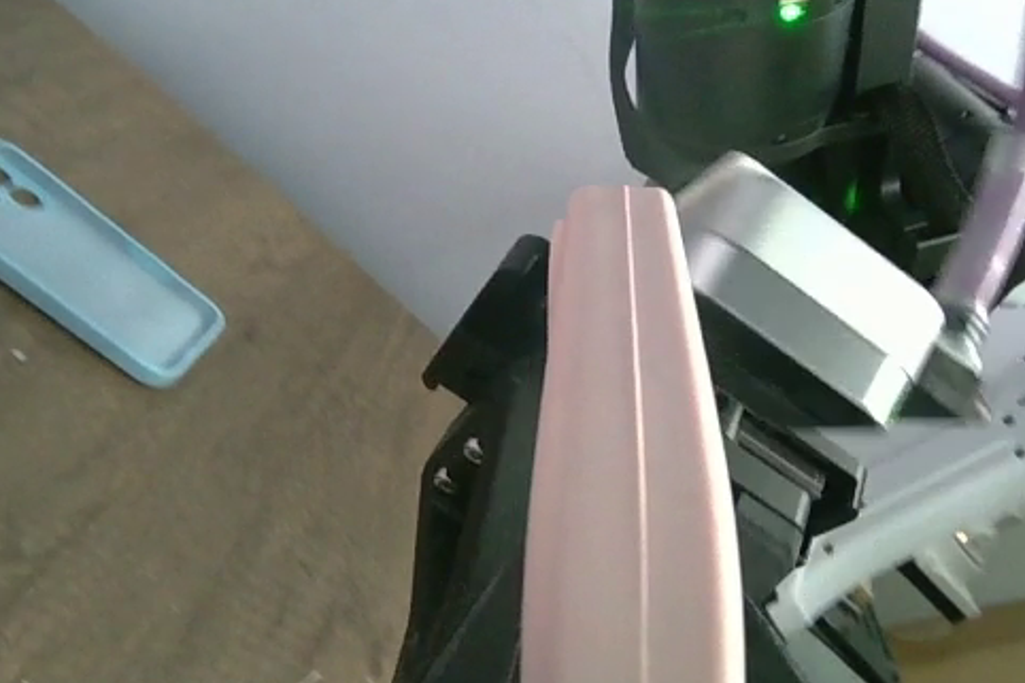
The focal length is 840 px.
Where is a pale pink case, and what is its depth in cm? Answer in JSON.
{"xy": [630, 643], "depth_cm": 6.4}
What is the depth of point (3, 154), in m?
0.440
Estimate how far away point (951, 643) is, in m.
3.438
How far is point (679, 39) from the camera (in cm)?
20.1
